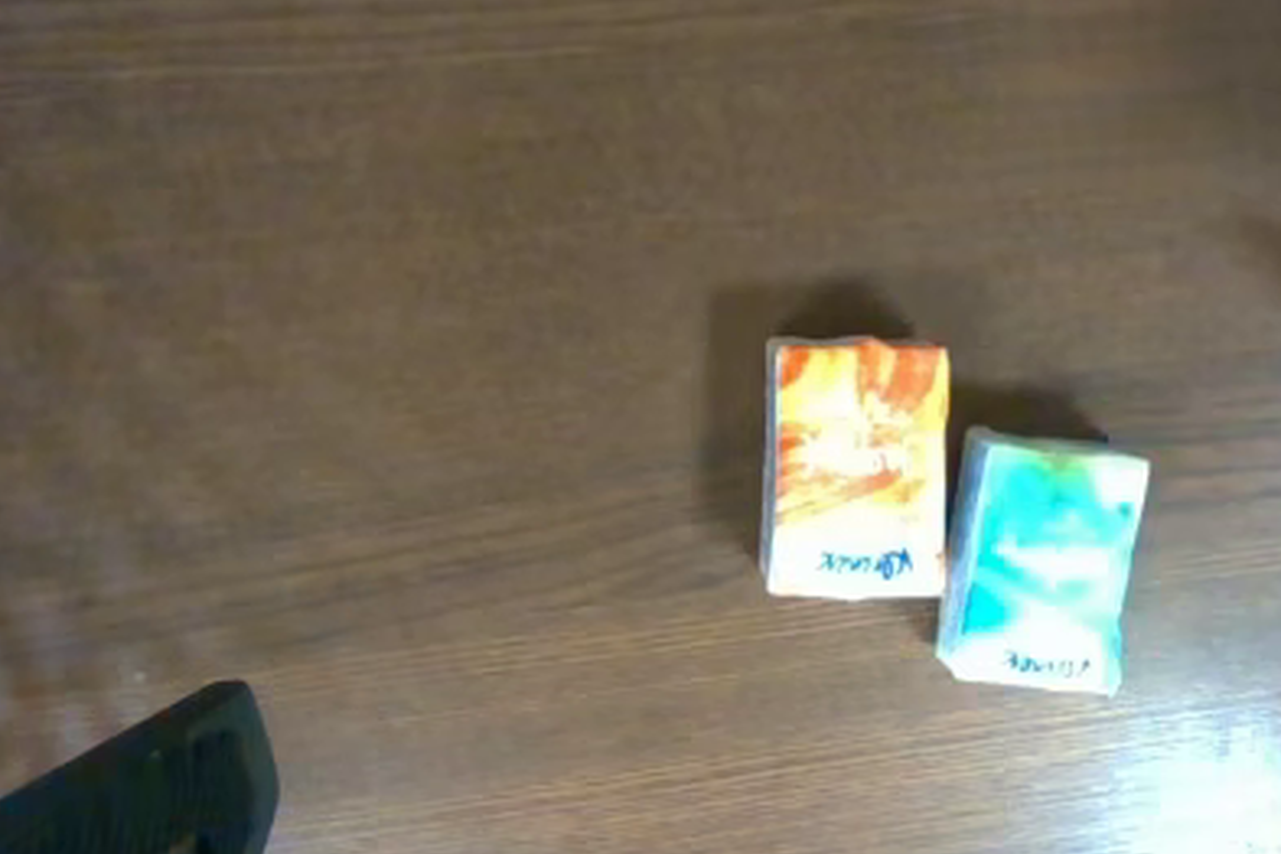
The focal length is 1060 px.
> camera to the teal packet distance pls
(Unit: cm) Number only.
31.3
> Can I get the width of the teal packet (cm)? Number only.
5.3
